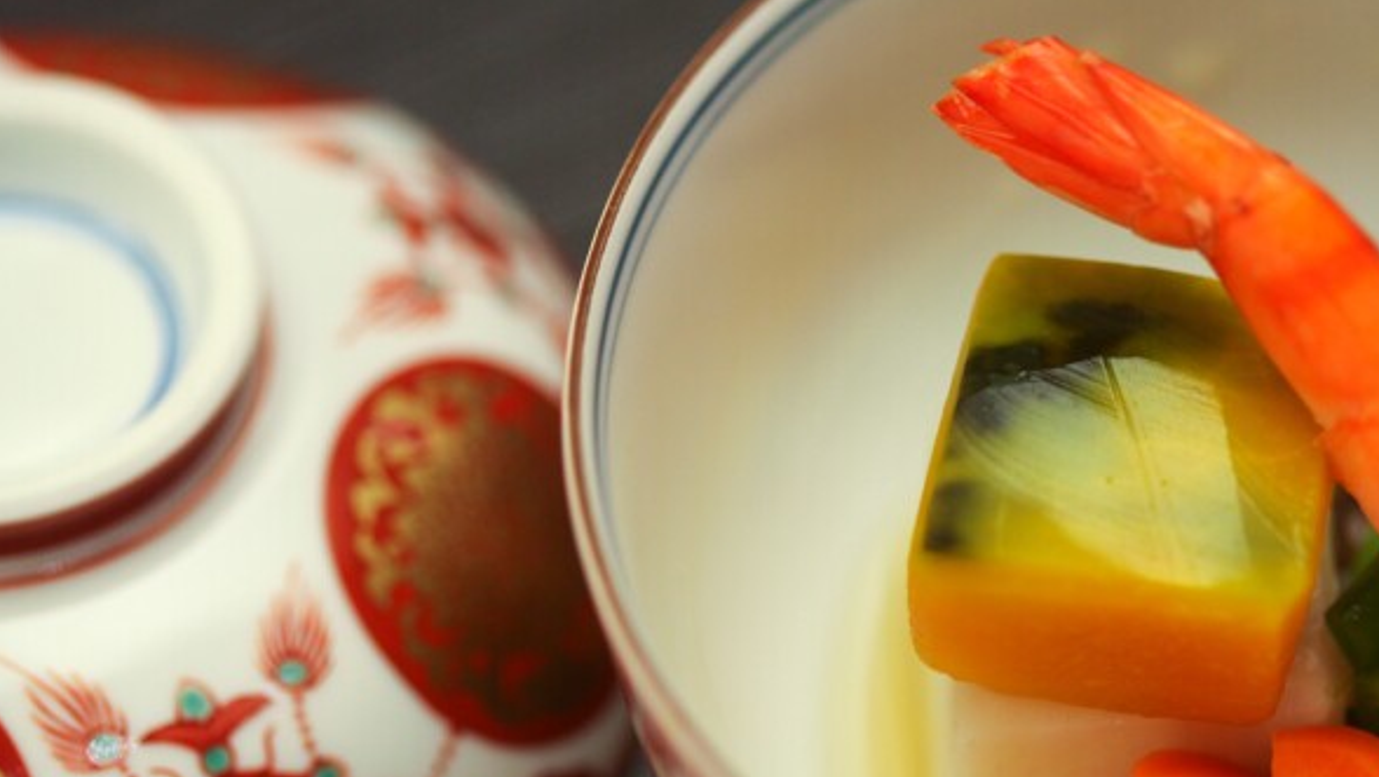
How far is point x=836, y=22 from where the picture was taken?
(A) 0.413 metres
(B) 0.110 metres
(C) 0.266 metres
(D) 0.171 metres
C
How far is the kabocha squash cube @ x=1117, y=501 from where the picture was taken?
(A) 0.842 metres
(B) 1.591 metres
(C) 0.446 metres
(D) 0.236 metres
D
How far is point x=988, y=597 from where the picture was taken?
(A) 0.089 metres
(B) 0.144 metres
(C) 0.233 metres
C
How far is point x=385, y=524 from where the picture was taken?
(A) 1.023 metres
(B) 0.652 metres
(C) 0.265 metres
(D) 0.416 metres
C
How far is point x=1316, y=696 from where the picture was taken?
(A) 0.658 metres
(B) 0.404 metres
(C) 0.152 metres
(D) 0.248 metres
D
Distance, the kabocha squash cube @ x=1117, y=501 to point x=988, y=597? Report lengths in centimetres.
1.3 centimetres
